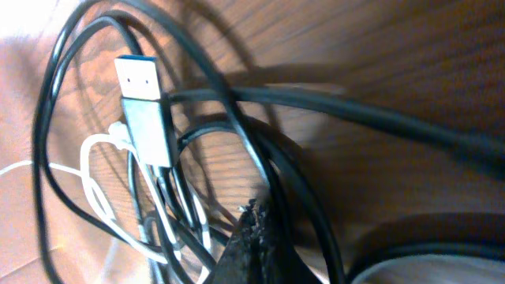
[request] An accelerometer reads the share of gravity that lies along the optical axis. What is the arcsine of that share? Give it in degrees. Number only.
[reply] 44
